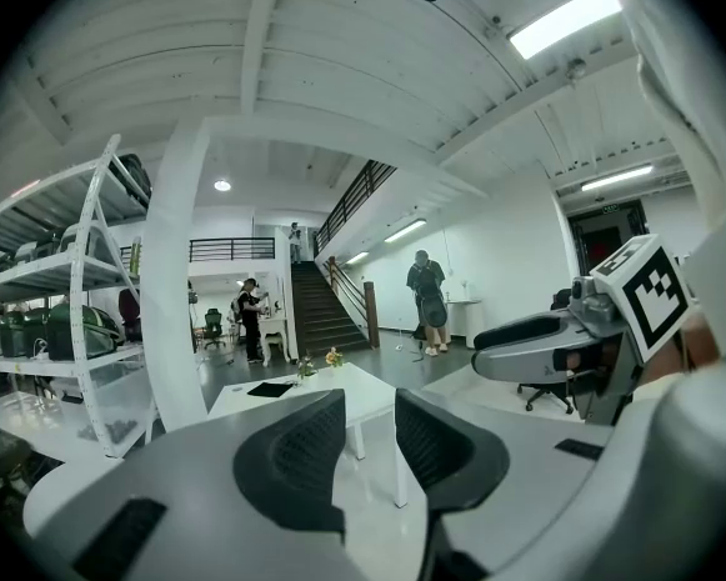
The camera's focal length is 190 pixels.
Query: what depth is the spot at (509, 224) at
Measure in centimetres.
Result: 225.9cm
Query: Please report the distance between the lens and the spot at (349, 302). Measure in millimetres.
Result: 4493mm
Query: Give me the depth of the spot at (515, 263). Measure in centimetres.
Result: 222.6cm
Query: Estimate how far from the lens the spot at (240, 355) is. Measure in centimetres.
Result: 349.1cm
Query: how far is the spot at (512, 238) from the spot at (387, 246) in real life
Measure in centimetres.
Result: 296.6cm
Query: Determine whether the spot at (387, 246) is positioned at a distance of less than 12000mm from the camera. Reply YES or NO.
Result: YES
